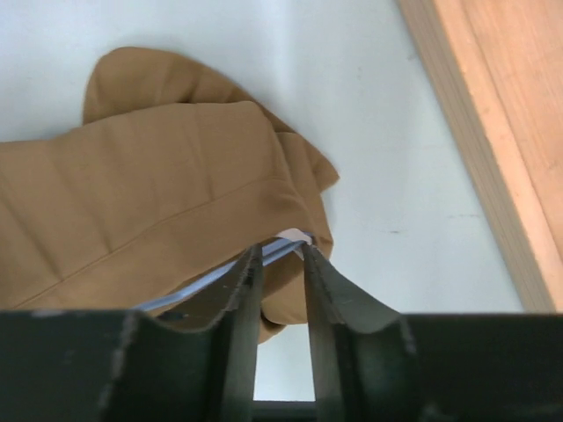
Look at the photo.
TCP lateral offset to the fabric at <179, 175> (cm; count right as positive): -6.7
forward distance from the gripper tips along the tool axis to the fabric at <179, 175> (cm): 7.6
